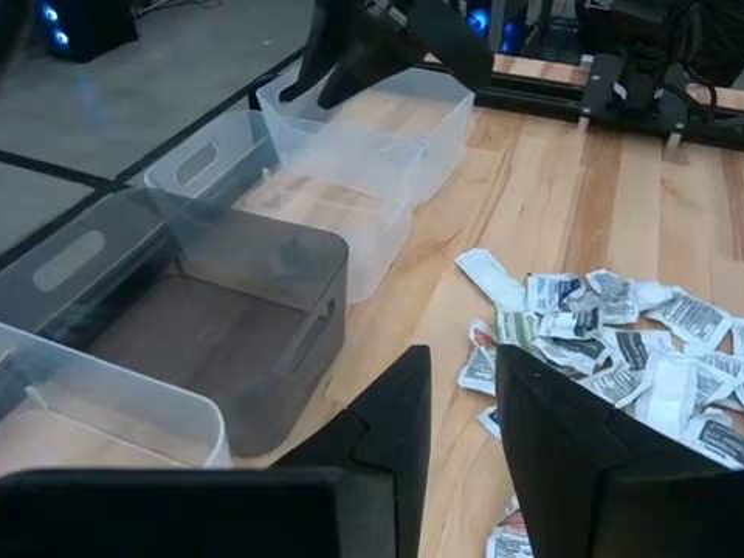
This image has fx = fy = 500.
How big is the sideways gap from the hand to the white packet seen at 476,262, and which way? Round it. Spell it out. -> right four centimetres
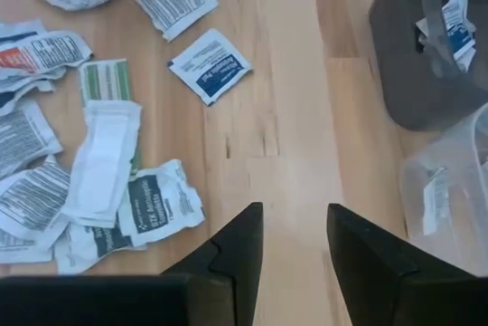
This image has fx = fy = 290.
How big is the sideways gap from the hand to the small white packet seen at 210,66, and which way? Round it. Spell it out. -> left five centimetres
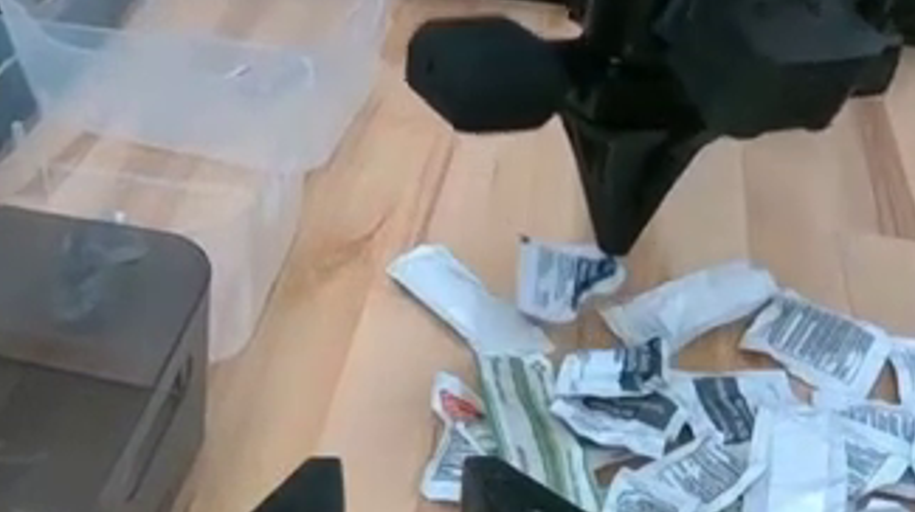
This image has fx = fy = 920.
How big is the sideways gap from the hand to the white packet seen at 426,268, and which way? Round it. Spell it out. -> right four centimetres
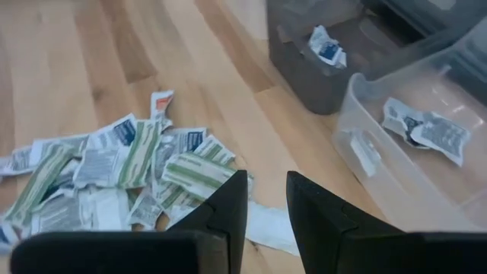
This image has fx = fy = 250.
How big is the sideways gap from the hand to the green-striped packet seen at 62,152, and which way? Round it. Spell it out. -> left twenty centimetres
